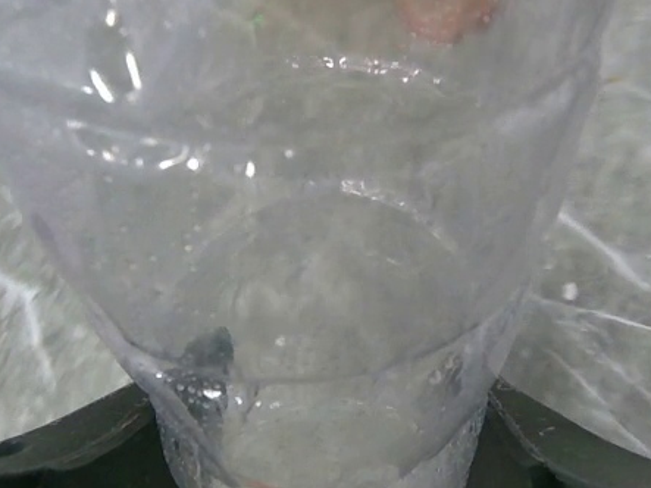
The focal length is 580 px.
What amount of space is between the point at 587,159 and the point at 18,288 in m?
0.353

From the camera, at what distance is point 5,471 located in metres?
0.064

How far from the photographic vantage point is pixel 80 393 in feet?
1.081

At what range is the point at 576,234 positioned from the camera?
261 mm

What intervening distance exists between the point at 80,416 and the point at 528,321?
20.7 cm

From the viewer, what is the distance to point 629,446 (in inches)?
8.47

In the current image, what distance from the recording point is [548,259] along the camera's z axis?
26.0 centimetres

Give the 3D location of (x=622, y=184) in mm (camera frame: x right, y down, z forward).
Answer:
(139, -28, 263)

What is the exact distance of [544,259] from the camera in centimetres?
26.1

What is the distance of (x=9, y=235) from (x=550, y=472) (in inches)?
16.79

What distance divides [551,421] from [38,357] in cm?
34.0

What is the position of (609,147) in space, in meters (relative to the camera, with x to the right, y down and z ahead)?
(0.137, -0.047, 0.273)

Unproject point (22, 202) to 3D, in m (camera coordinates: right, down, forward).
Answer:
(-0.215, -0.029, 0.424)

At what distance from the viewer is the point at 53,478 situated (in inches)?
2.49

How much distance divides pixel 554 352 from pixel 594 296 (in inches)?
1.21

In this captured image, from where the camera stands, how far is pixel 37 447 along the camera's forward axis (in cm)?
7.8

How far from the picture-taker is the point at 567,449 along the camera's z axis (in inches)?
3.03
